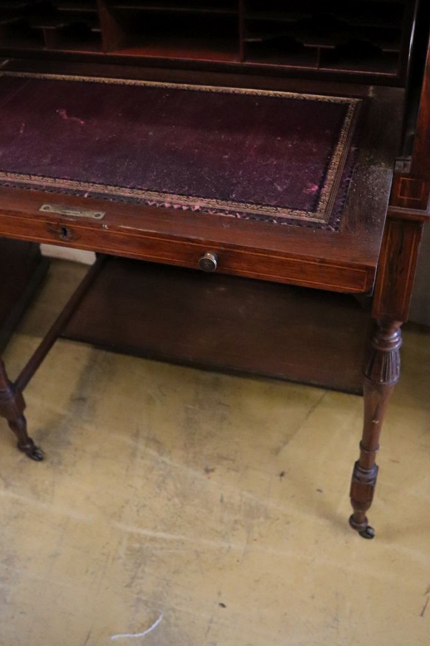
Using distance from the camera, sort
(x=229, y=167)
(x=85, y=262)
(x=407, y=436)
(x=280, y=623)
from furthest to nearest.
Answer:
(x=85, y=262) → (x=407, y=436) → (x=280, y=623) → (x=229, y=167)

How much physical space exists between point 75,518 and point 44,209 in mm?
930

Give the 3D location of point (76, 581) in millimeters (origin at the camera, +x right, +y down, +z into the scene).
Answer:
(-325, 603, 1664)

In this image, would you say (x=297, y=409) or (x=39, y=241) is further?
(x=297, y=409)

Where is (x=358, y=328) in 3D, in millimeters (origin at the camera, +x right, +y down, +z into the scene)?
(422, 13, 2093)

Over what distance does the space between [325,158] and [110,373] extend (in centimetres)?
114

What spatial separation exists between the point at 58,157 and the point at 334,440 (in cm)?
111

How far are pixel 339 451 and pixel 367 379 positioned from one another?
1.82 feet

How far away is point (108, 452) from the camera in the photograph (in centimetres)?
191

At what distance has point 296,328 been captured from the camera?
6.88 feet

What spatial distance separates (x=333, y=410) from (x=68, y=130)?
111 cm

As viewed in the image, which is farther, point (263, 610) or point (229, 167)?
point (263, 610)

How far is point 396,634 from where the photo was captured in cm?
157

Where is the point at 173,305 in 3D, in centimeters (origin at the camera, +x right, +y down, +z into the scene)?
(-13, -5, 217)

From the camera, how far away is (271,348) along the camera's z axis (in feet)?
6.71

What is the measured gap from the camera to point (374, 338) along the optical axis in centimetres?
136

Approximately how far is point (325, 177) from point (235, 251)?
0.22 m

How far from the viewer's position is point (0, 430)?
6.49ft

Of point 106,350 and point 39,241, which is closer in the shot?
point 39,241

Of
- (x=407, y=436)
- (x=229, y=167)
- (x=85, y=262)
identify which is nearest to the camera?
(x=229, y=167)

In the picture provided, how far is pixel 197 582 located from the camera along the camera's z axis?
1657 mm

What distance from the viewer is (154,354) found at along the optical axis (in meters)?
2.05

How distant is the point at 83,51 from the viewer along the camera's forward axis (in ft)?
4.94
